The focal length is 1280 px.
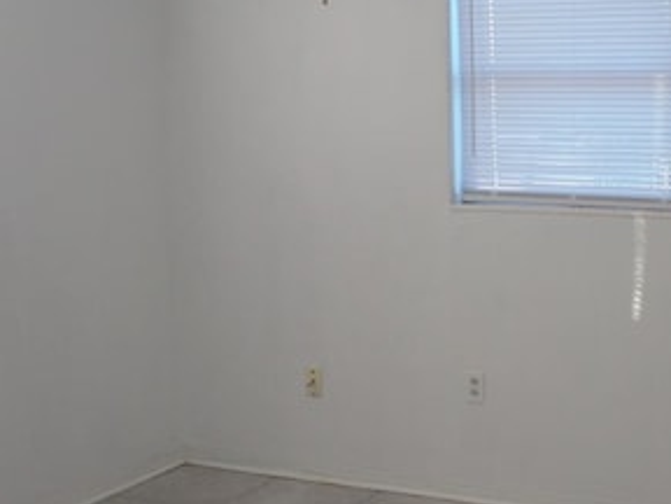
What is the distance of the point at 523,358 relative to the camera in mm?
4461

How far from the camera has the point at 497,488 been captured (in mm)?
4587

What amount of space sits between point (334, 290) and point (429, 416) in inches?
23.2

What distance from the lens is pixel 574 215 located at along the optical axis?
4.30 meters

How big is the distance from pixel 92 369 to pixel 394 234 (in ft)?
3.97

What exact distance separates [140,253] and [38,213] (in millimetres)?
562

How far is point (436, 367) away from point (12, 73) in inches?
69.6

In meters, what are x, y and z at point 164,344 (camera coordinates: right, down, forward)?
(-0.67, 0.36, 5.14)

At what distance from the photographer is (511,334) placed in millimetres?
4474

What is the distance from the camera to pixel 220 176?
5.01 meters

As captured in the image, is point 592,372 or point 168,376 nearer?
point 592,372

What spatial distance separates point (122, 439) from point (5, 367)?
69 centimetres

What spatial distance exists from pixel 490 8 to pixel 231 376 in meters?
1.77

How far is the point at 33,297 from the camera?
4533 millimetres

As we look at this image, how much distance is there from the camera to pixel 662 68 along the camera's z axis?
163 inches

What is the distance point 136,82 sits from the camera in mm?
4939

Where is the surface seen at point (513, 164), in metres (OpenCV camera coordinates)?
(0.63, -0.31, 4.46)

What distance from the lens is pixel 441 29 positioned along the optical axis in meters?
4.45

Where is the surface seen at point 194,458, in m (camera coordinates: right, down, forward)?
(-0.56, 0.83, 5.24)
